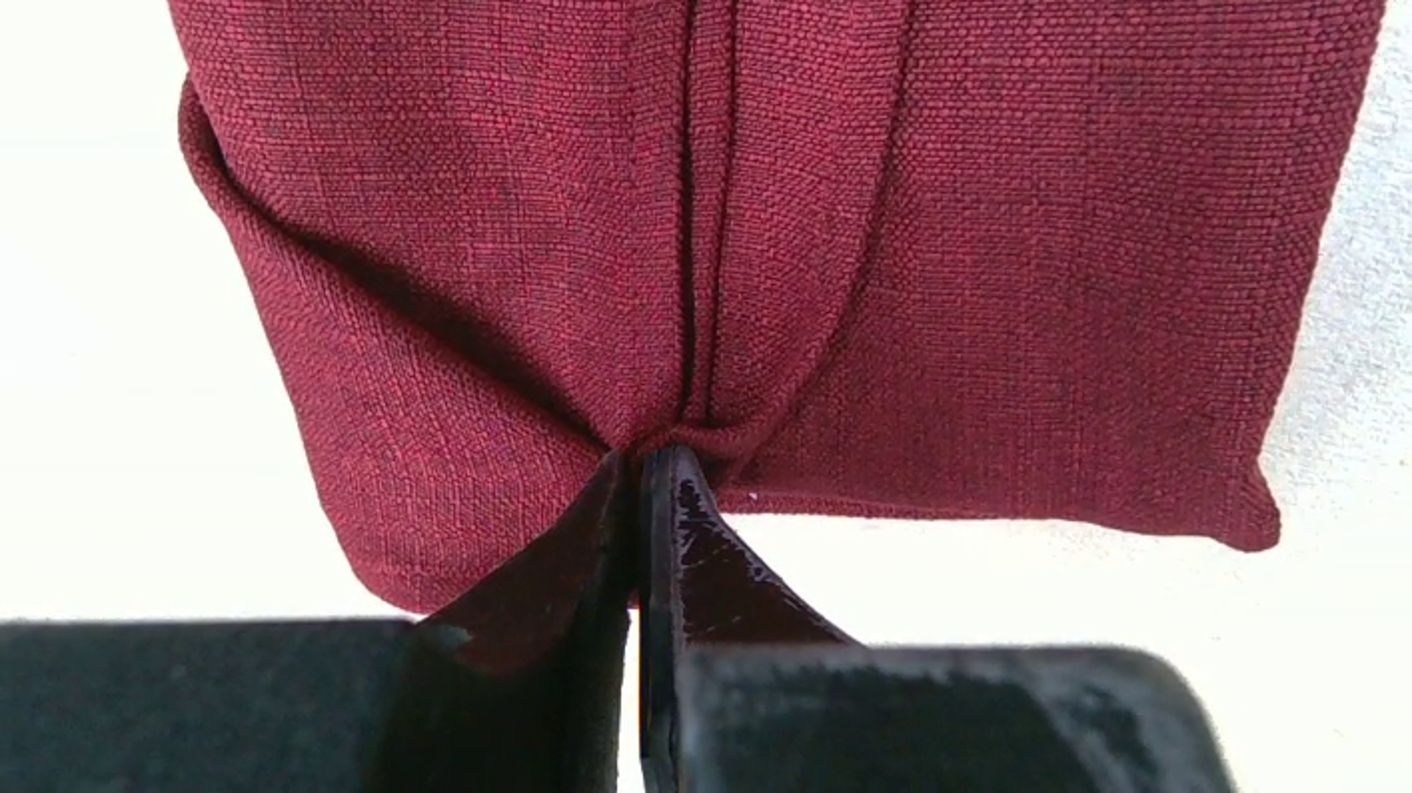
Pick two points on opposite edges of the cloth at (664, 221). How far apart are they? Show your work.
Actual size ≈ 15.0 cm
Opposite edges: (224, 221), (1321, 221)
Size in pixels = 1321 - 224 = 1097 px
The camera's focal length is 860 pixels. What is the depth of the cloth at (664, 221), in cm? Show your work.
Distance = focal length · actual size / size in pixels = 860 · 15.0 / 1097 = 11.8 cm
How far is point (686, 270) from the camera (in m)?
0.128
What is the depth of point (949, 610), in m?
0.162
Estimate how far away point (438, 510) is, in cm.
14.7
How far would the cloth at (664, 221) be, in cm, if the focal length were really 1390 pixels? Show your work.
Distance = focal length · actual size / size in pixels = 1390 · 15.0 / 1097 = 19.0 cm
